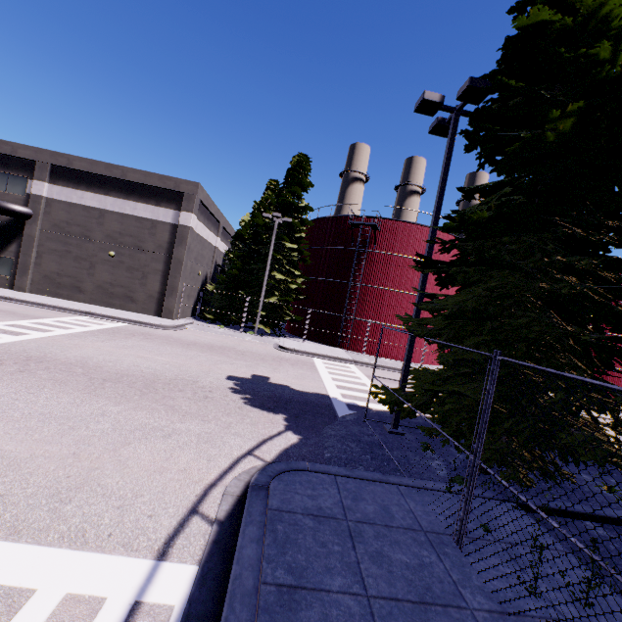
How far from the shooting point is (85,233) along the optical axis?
2419 centimetres

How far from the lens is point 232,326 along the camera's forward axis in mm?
29354

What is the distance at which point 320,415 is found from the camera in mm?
10109

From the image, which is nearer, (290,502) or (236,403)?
(290,502)

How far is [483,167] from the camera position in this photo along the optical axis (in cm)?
922

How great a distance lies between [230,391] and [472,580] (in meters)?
8.31

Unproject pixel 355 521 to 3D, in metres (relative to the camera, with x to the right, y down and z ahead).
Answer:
(0.68, 3.26, 4.86)

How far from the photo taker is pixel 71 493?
4.67 m

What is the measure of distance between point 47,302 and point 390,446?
24168mm

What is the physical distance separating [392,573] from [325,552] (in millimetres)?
867

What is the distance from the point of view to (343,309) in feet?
94.0

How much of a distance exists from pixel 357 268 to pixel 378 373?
11.5 metres

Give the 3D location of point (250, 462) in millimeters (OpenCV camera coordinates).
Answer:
(-1250, 3129, 6470)

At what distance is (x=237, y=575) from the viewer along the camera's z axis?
3.52 meters

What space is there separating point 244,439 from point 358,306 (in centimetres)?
2182

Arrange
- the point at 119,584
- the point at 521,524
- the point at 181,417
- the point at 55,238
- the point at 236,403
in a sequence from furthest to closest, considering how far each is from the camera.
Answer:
the point at 55,238, the point at 236,403, the point at 181,417, the point at 521,524, the point at 119,584

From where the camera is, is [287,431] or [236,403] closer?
[287,431]

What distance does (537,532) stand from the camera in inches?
217

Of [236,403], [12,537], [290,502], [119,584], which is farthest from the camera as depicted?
[236,403]

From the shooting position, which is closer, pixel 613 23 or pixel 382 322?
pixel 613 23

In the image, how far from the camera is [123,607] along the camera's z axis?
3.23 meters

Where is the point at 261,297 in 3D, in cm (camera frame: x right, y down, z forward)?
(-443, -123, 2787)

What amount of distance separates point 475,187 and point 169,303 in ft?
73.5
